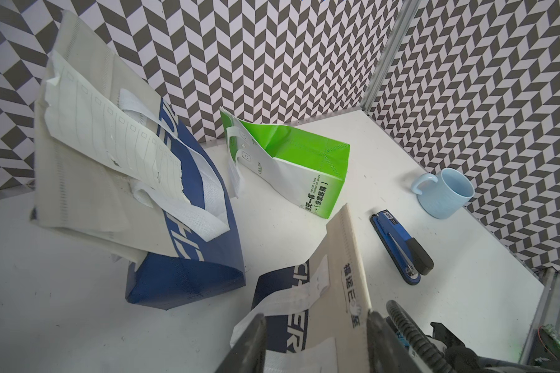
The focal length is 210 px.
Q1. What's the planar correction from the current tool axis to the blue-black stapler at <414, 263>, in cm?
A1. right 20.6 / down 19.6

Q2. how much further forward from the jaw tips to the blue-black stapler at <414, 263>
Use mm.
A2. 248

